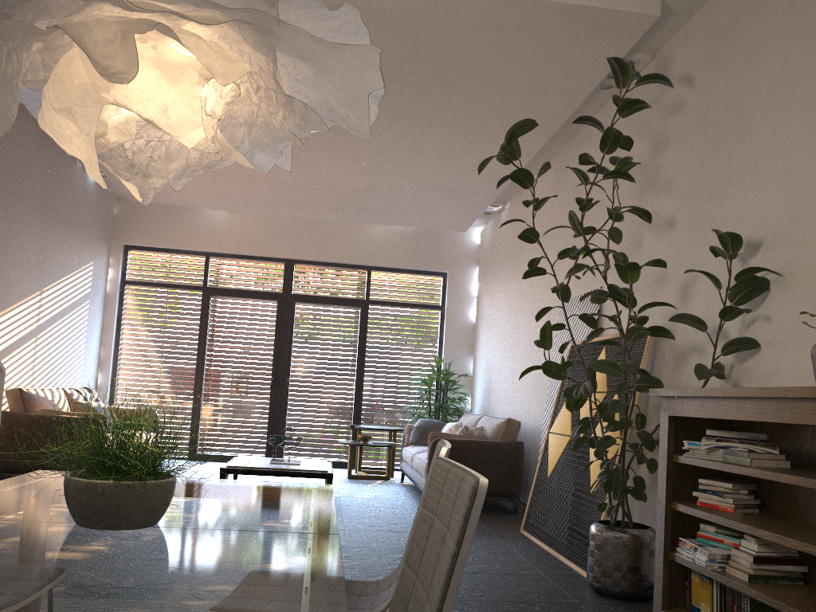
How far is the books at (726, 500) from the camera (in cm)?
336.1
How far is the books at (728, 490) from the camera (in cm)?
336.5
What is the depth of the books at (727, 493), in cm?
337.1
